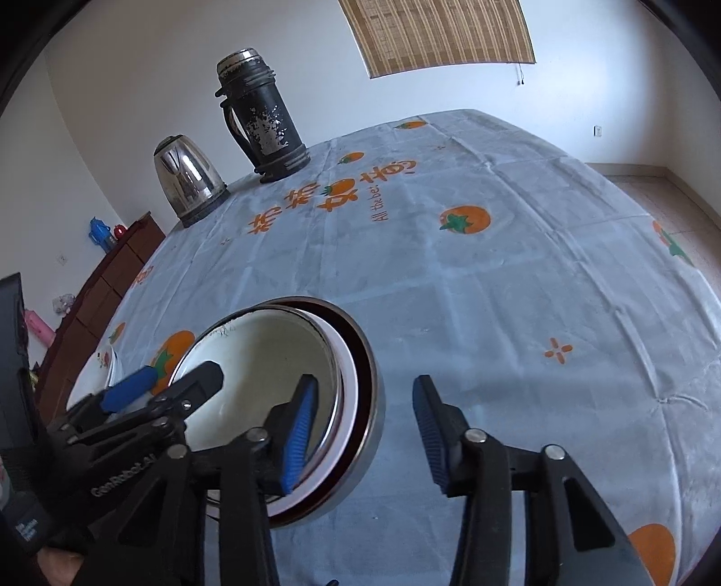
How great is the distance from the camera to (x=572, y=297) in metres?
0.16

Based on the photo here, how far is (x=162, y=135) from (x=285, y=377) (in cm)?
238.3

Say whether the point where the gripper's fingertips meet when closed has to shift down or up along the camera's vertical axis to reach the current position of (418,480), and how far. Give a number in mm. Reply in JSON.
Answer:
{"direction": "down", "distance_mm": 56}

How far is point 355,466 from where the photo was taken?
9.1cm

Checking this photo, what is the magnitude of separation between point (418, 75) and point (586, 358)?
188.3 cm

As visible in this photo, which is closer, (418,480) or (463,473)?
(463,473)

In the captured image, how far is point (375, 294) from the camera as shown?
0.745 ft

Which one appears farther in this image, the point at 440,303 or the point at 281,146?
the point at 281,146

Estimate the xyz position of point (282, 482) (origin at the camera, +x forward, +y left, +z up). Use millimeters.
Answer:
(63, 22, -47)

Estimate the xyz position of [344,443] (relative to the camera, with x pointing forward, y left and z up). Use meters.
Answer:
(0.092, 0.007, -0.048)

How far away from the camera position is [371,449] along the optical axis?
10.0 centimetres

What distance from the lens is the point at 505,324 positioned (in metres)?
0.17

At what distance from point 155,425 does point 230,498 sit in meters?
0.06

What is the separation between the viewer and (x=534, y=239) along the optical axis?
21.3 centimetres

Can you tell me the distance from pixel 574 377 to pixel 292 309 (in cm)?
17.2

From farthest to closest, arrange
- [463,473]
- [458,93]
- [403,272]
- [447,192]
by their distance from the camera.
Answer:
1. [458,93]
2. [447,192]
3. [403,272]
4. [463,473]

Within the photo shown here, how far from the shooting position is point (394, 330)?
0.652 feet

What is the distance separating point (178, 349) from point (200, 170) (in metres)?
0.53

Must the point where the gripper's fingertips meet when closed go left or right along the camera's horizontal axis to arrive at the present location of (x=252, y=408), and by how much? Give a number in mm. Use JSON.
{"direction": "left", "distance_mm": 67}

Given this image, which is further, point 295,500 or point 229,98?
point 229,98

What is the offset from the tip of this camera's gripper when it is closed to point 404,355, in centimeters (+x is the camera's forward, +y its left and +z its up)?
(5.3, -2.6, 0.6)

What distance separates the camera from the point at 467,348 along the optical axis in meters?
0.17

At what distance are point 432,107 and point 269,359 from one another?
6.271 ft

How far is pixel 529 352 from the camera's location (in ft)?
0.50

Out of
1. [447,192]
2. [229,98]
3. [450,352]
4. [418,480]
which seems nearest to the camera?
[418,480]

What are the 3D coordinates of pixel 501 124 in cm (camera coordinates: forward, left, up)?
(44.6, -30.0, 40.3)

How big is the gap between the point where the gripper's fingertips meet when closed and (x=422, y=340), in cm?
7.1
